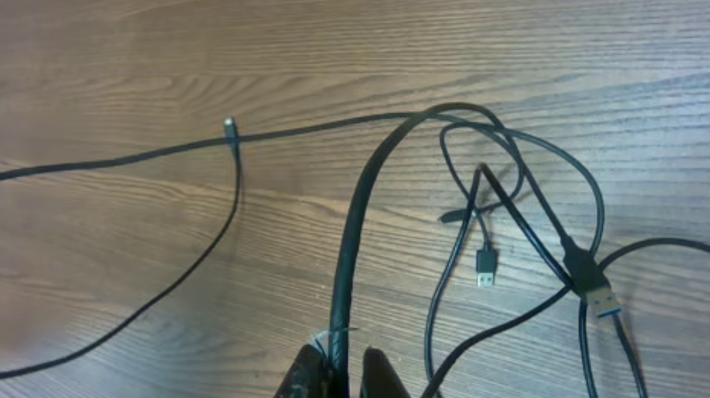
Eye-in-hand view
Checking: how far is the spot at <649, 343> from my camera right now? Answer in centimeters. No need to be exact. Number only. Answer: 35
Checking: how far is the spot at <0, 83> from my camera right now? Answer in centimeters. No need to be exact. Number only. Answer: 77
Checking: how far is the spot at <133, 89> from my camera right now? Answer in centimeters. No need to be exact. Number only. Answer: 62
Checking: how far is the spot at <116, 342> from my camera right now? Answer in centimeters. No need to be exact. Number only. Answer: 62
